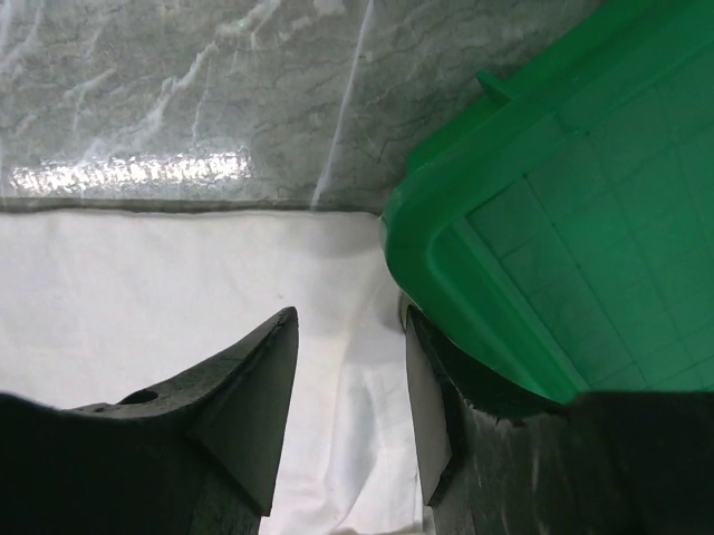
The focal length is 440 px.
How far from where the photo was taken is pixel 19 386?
0.20 m

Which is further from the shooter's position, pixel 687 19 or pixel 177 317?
pixel 177 317

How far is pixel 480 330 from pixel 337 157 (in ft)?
0.25

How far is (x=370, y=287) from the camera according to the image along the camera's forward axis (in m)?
0.19

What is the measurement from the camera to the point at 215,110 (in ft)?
0.47

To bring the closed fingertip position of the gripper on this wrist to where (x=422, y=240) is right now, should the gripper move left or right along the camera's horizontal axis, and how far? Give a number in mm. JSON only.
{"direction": "right", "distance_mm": 20}

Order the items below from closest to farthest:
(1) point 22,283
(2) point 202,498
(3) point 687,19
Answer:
(2) point 202,498 → (3) point 687,19 → (1) point 22,283

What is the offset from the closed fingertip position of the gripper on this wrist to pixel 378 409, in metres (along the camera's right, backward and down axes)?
(0.012, -0.085, 0.059)

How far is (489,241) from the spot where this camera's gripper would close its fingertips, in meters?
0.07

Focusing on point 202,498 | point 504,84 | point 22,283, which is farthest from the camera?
point 22,283

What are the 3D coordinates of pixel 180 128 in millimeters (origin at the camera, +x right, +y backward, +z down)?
(-62, -144, -45)

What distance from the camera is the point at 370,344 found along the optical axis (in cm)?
20.7

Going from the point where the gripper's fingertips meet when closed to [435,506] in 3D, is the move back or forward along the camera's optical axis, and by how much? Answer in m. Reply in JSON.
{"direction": "back", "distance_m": 0.061}

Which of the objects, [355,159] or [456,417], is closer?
[456,417]

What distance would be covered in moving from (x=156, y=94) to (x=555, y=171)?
141 millimetres

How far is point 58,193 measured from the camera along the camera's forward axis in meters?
0.15

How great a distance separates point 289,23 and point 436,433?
12.0 centimetres

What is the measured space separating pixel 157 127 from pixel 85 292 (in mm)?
78

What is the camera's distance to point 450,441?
0.233 feet

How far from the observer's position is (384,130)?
0.498 ft

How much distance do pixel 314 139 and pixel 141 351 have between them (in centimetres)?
12.4

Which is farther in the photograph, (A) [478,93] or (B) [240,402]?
(A) [478,93]

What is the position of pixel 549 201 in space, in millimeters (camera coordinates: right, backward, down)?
(72, -171, -25)

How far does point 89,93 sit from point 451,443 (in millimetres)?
145

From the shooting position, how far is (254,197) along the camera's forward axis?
0.527 feet

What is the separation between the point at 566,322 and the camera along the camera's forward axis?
0.687 feet

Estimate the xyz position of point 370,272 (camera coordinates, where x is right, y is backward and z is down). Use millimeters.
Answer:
(2, -184, 3)
